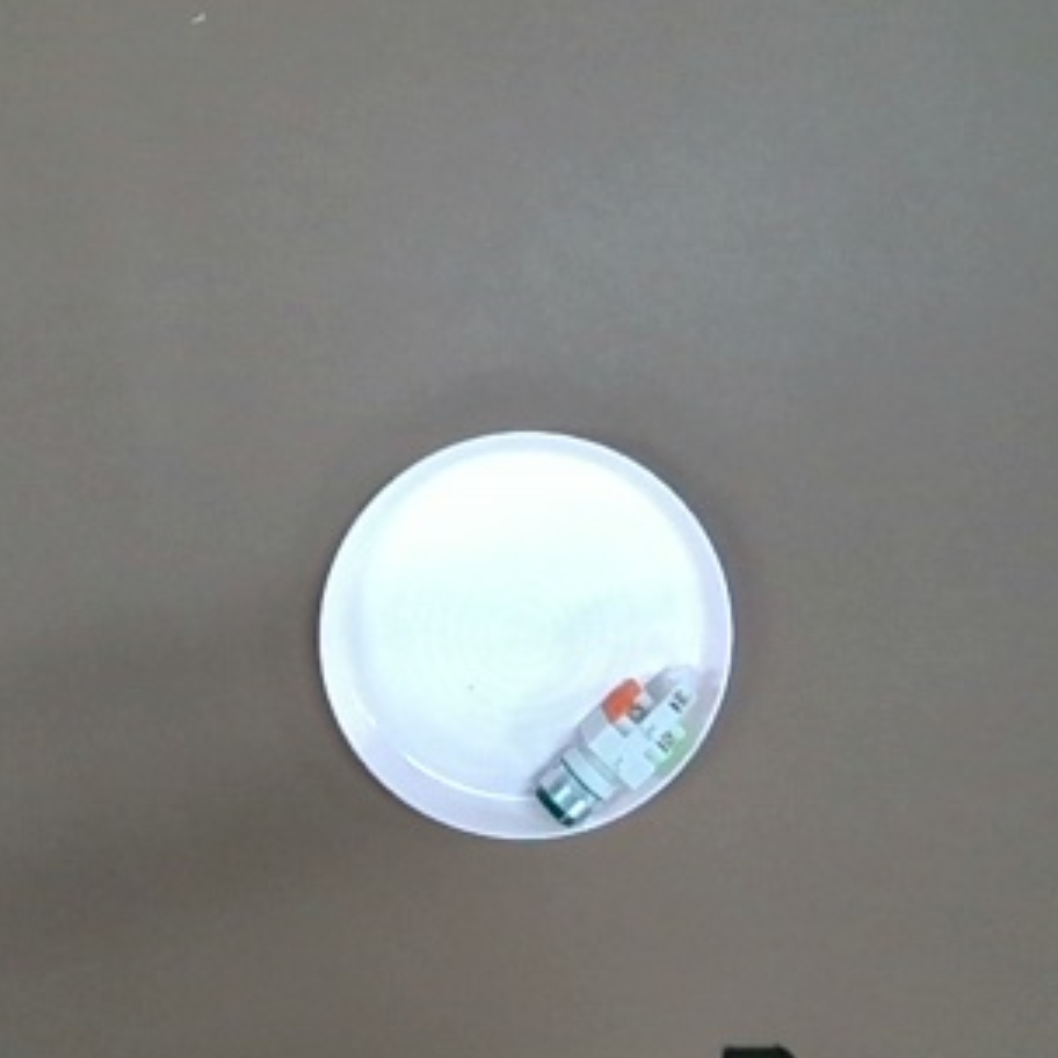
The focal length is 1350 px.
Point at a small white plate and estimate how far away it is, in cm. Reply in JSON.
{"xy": [527, 572], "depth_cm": 61.2}
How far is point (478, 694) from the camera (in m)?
0.620
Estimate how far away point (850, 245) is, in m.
0.592
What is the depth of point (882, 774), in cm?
62.1
